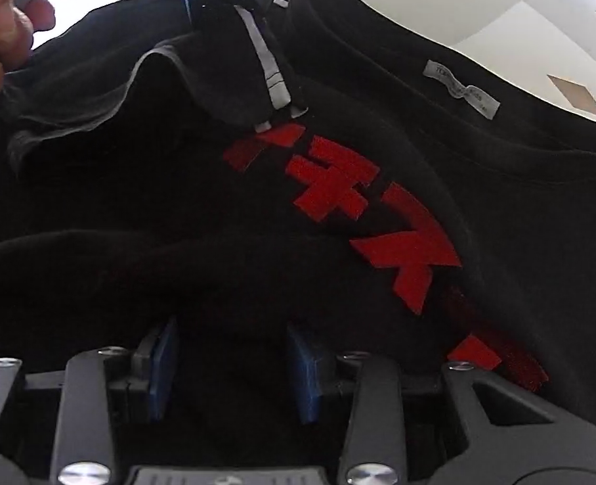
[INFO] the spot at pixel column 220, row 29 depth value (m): 0.189
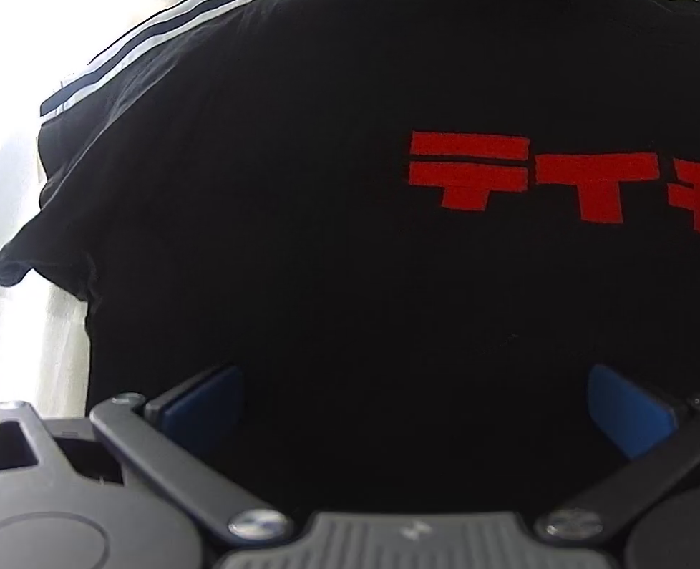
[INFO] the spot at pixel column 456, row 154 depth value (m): 0.176
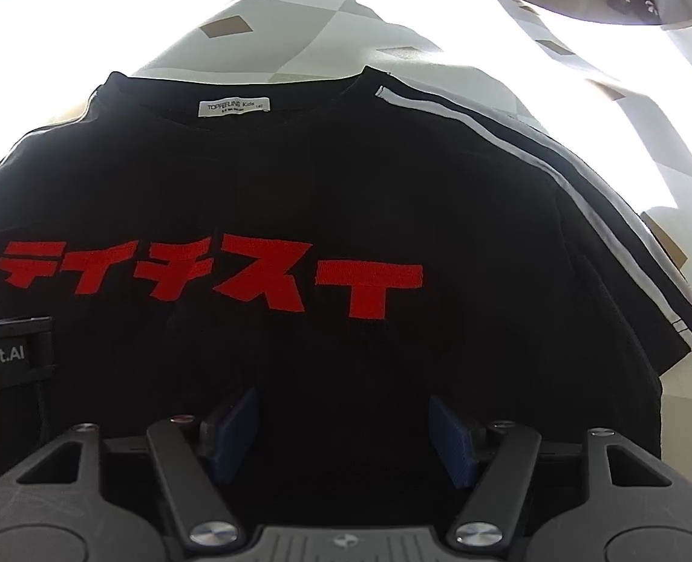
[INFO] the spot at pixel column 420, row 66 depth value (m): 0.314
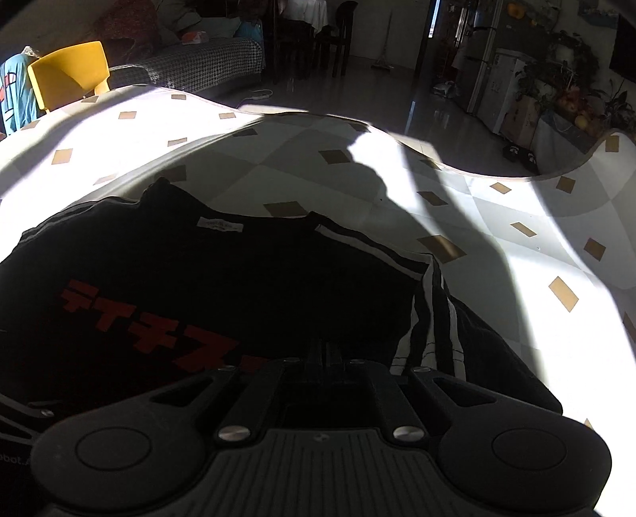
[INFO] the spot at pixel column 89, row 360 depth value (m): 0.153
